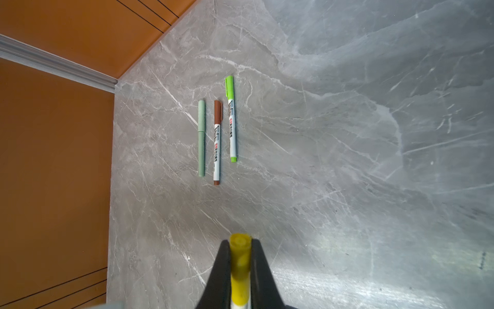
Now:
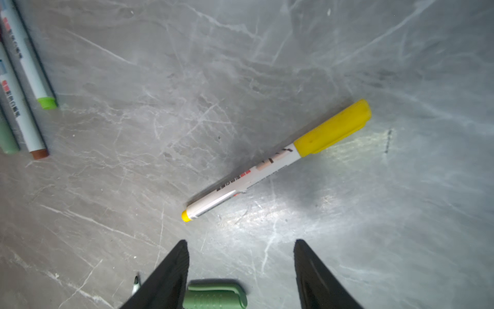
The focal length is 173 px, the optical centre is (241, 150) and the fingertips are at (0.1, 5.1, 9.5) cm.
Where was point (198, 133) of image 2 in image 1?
[321, 203]
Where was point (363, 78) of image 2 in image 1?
[459, 209]
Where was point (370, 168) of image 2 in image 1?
[465, 275]
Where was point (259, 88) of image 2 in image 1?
[372, 191]
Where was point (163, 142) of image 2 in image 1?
[295, 201]
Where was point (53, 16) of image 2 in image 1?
[252, 121]
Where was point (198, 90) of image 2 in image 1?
[328, 179]
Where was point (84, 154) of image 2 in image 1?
[240, 190]
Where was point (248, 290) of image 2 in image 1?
out of view
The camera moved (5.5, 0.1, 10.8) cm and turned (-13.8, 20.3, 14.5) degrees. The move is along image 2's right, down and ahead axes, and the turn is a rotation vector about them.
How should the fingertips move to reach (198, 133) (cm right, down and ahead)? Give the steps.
Same point in image 1: (321, 203)
Lens distortion: small
Corrected for the turn = (321, 203) rotated by (13.8, -20.3, -14.5) degrees = (258, 145)
Shift in x = 258 - 198 = 60 px
Pixels from centre = 258 - 241 = 17 px
Depth = (focal length * move right - pixels from centre * move ahead) / shift = (173 * 5.5 - 17 * 10.8) / 60 = (951.5 - 183.6) / 60 = 767.9 / 60 = 12.8 cm
Right of the camera = (x - centre x) * depth / focal length = (198 - 241) * 12.8 / 173 = -3.2 cm
Down from the camera = (y - centre y) * depth / focal length = (133 - 150) * 12.8 / 173 = -1.3 cm
Offset = (right, down, depth) - fingertips = (-3.2, -1.3, 12.8) - (0.1, 5.1, 9.5) = (-3.3, -6.4, 3.3) cm
Would closing now pinch that exact spot? no
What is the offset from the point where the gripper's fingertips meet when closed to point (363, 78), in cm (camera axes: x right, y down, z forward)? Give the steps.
Same point in image 1: (459, 209)
Lens distortion: small, but non-square pixels can throw off triangulation
Depth by eye ≈ 9.8 cm
Right of the camera ≈ 6.9 cm
Down from the camera ≈ -3.8 cm
Offset = (right, down, depth) - fingertips = (6.9, -3.8, 9.8) - (0.1, 5.1, 9.5) = (6.8, -8.9, 0.3) cm
Would closing now pinch that exact spot? no
